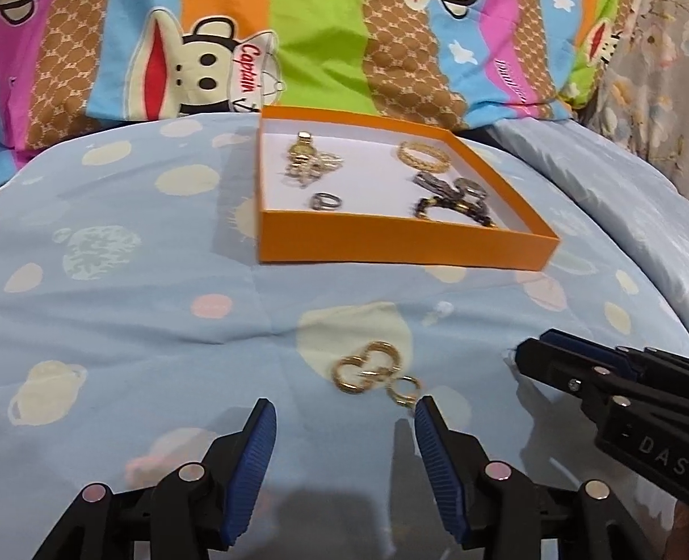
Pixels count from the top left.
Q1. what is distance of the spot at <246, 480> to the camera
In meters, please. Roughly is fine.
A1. 0.08 meters

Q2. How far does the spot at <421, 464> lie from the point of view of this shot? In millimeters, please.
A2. 121 millimeters

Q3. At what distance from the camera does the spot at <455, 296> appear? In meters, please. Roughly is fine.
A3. 0.19 meters

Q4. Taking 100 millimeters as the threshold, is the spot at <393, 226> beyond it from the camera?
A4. Yep

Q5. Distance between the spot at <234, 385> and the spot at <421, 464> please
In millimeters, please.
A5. 82 millimeters

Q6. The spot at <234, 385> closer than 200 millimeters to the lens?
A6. Yep

